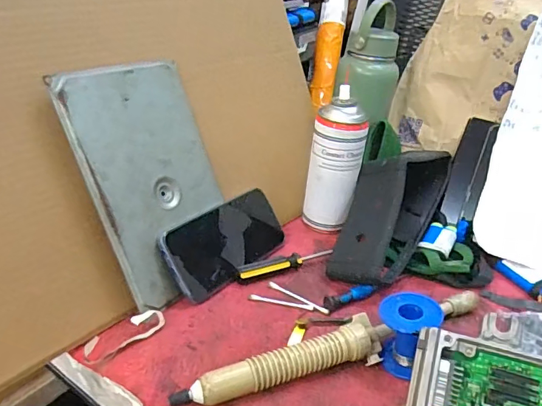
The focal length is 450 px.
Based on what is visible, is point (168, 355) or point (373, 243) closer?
point (168, 355)

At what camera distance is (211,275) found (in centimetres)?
47.4

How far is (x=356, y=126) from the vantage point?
54.3 centimetres

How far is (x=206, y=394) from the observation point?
354 millimetres

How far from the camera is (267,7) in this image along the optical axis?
0.61 metres

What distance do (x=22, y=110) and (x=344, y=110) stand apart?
345mm

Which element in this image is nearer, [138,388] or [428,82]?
[138,388]

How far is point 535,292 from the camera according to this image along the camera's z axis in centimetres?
51.4

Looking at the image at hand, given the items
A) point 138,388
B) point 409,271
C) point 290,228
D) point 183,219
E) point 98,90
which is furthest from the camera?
point 290,228

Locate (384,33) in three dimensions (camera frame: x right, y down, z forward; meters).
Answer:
(0.156, -0.232, 0.613)

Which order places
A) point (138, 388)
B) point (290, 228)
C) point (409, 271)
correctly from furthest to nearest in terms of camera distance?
point (290, 228) → point (409, 271) → point (138, 388)

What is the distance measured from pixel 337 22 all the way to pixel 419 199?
386 millimetres

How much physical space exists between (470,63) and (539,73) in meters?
0.09

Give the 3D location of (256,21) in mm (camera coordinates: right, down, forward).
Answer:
(-19, -246, 607)

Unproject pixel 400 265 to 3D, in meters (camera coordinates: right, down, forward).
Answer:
(0.149, 0.073, 0.515)

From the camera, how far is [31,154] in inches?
15.57

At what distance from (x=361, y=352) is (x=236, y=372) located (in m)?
0.12

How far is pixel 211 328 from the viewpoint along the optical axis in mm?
419

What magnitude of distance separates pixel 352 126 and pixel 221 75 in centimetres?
17.7

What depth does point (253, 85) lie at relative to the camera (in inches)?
23.18

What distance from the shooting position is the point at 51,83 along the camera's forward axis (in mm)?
387

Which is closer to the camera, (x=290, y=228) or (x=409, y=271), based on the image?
(x=409, y=271)

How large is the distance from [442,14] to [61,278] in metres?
0.59
